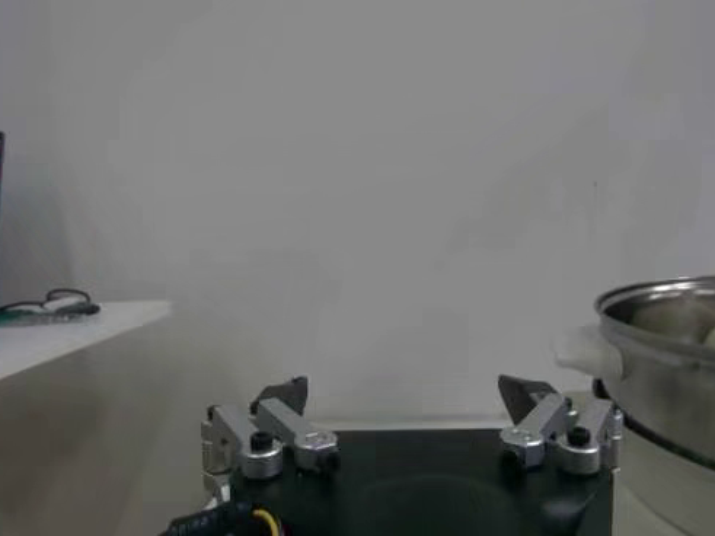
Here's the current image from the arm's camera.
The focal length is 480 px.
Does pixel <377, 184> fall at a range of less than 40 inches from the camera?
Yes.
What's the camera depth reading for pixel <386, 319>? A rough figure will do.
28 inches.
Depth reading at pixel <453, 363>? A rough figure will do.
27 inches.
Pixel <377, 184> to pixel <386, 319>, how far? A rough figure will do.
8 inches.
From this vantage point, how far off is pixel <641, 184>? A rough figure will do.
24 inches.
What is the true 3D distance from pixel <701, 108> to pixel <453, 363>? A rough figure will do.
18 inches.
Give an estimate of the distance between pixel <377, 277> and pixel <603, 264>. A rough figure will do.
12 inches.
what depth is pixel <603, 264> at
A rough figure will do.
25 inches.
